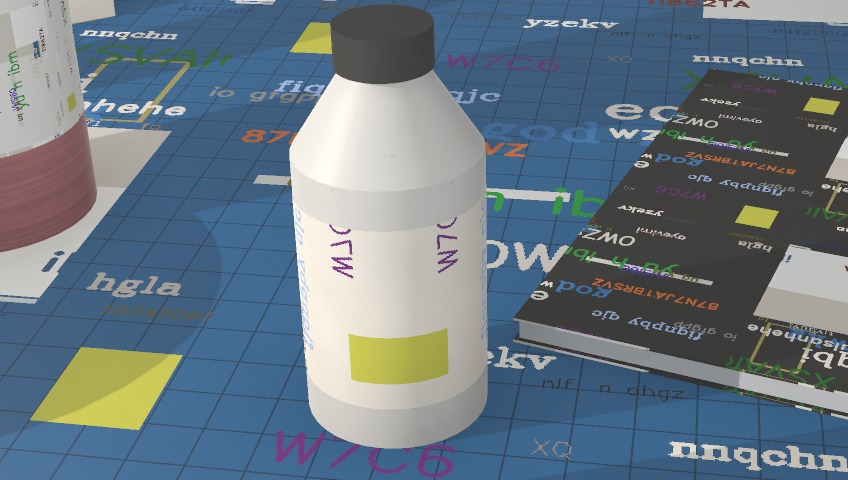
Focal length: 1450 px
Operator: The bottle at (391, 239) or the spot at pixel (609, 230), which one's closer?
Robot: the bottle at (391, 239)
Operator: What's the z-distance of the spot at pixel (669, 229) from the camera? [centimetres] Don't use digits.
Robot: fifty-six centimetres
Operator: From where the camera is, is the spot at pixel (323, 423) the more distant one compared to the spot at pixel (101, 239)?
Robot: nope
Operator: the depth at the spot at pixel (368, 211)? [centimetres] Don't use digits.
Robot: forty-two centimetres
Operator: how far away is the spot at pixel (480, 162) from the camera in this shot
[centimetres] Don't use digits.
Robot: forty-three centimetres
